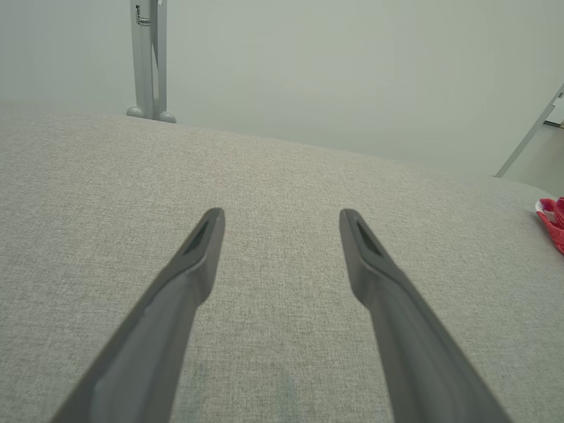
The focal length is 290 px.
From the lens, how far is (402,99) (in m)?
0.631

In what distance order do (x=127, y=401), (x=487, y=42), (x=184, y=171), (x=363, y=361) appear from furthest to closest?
(x=487, y=42) > (x=184, y=171) > (x=363, y=361) > (x=127, y=401)

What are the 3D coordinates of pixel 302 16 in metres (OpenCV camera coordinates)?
(0.039, -0.371, 0.527)

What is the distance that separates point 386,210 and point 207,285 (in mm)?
249

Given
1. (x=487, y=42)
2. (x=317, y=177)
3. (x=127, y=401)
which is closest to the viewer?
(x=127, y=401)

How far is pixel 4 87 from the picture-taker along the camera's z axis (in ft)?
1.791

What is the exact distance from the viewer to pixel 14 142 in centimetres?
25.3

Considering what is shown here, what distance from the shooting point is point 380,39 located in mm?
556

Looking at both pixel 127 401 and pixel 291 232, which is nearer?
pixel 127 401

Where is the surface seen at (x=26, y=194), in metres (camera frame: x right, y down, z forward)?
(-0.195, -0.013, 0.206)

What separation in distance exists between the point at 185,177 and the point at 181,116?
435 millimetres

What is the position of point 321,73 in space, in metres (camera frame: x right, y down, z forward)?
(0.083, -0.289, 0.591)

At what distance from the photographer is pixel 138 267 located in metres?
0.182

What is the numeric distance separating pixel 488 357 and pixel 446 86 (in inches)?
23.65

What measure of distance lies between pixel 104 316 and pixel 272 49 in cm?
56.2

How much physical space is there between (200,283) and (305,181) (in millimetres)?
237

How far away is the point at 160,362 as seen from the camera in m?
0.065

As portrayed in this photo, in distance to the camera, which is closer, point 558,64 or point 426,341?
point 426,341

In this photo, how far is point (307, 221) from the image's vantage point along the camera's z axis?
25.2cm

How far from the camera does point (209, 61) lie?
56.6 centimetres

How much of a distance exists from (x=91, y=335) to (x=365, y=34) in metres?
0.636

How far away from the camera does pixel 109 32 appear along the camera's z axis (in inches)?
19.91

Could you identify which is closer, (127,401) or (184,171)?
(127,401)
